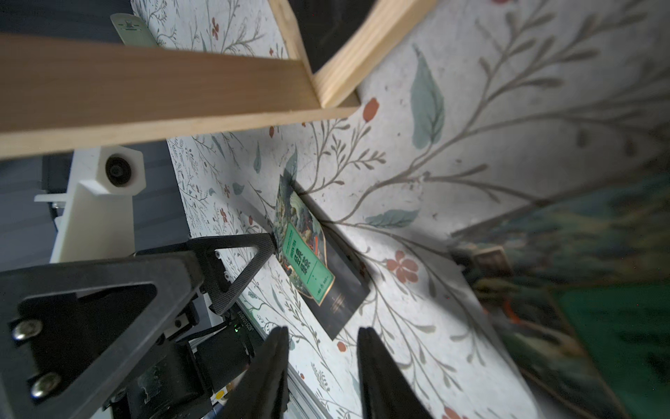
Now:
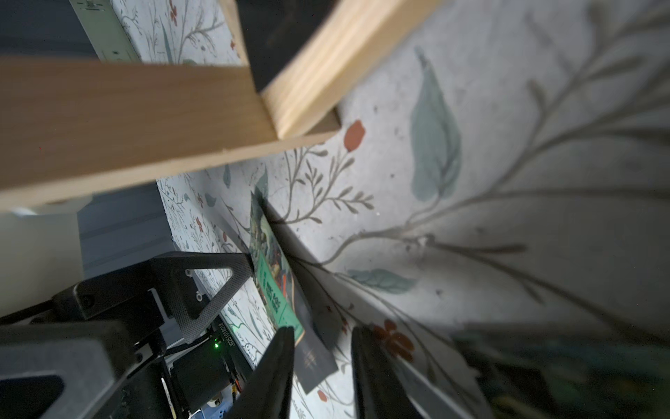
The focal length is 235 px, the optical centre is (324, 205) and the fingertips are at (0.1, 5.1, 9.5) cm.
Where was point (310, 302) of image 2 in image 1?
[340, 252]
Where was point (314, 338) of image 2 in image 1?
[344, 280]
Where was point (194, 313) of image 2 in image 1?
[224, 288]
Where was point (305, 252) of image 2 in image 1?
[329, 213]
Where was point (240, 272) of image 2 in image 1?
[265, 249]
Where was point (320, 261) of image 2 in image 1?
[342, 217]
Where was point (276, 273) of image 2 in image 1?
[308, 237]
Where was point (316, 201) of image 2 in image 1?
[340, 167]
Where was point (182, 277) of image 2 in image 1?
[213, 257]
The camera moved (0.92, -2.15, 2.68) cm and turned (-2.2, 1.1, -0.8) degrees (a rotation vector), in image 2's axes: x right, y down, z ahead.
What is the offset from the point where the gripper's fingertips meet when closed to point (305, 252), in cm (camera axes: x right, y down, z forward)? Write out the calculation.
Match in image 1: (329, 213)
Lens distortion: small
Corrected for the turn = (329, 213) rotated by (2.2, -1.1, 0.8) degrees = (324, 204)
Disparity in y = 204 − 252 = -48 px
Pixels from centre = 204 − 205 = -1 px
Depth = (focal length × move down − pixels from centre × move ahead) / disparity = (235 × (-2.15) − (-1) × 2.68) / (-48) = (-505.25 − (-2.68)) / (-48) = -502.57 / (-48) = 10.5 cm
Right of the camera ≈ -0.9 cm
Down from the camera ≈ 1.9 cm
Offset = (right, down, depth) − fingertips = (-0.9, 1.9, 10.5) − (0.1, 5.1, 9.5) = (-1.0, -3.2, 1.0) cm
If I closed now, would that point be between the fingertips? no
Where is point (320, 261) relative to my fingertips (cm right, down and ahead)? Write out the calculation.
Match in image 1: (342, 217)
Lens distortion: small
Corrected for the turn = (342, 217) rotated by (2.2, -1.1, 0.8) degrees = (337, 208)
Disparity in y = 208 − 261 = -53 px
Pixels from centre = 208 − 205 = 3 px
Depth = (focal length × move down − pixels from centre × move ahead) / disparity = (235 × (-2.15) − 3 × 2.68) / (-53) = (-505.25 − 8.04) / (-53) = -513.29 / (-53) = 9.7 cm
Right of the camera ≈ -0.2 cm
Down from the camera ≈ 2.1 cm
Offset = (right, down, depth) − fingertips = (-0.2, 2.1, 9.7) − (0.1, 5.1, 9.5) = (-0.3, -3.0, 0.2) cm
If I closed now, would that point be between the fingertips? no
